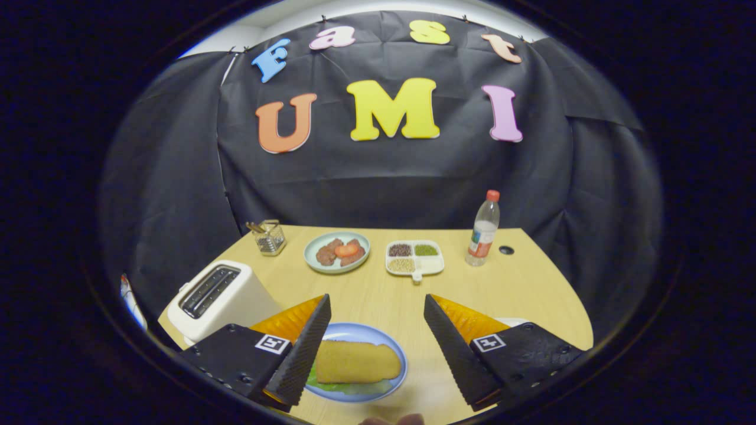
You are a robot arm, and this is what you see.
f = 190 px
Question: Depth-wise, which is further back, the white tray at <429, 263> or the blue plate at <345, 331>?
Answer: the white tray

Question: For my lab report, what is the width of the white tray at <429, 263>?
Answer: 15.7 cm

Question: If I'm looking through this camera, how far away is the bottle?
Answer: 41.4 cm

